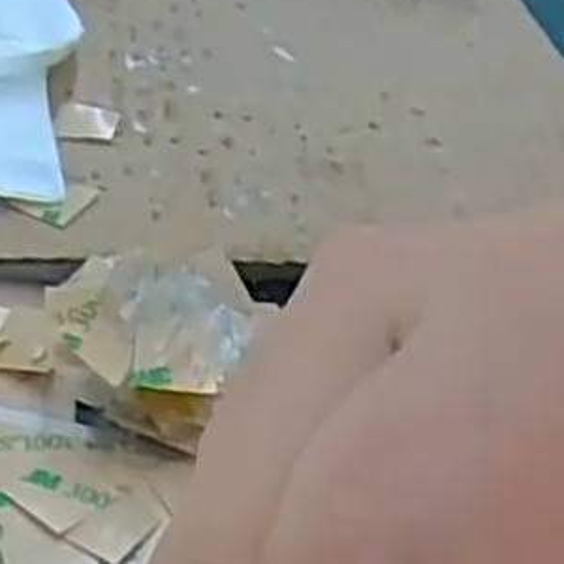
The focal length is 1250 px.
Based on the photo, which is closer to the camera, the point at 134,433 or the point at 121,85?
the point at 134,433

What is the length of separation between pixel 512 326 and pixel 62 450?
0.443 ft

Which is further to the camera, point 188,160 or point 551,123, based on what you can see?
point 551,123

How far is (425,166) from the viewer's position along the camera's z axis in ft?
0.989

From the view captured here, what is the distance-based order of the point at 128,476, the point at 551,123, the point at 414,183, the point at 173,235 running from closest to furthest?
the point at 128,476, the point at 173,235, the point at 414,183, the point at 551,123

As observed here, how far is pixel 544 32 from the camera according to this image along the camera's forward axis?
14.64 inches

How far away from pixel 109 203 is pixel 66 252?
0.019 metres

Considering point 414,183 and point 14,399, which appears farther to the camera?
point 414,183

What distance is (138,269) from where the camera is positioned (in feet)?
0.761

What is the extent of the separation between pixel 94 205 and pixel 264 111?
2.26 inches

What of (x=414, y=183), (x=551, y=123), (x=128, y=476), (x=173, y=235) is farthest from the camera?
(x=551, y=123)

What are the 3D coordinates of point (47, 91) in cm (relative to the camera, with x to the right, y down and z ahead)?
(-5.8, -4.7, 30.4)

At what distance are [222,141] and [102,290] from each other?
79 mm

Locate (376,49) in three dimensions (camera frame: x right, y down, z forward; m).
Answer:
(0.026, -0.064, 0.341)

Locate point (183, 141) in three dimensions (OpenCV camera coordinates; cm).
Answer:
(-2.4, -3.4, 29.8)

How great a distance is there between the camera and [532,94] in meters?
0.337

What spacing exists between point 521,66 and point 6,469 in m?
0.194

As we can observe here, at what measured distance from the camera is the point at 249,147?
0.297 meters

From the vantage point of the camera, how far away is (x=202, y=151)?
295mm

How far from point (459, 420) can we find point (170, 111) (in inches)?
8.44

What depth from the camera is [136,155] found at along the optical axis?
0.290 meters

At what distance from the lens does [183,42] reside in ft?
1.103

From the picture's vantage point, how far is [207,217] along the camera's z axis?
0.276 meters
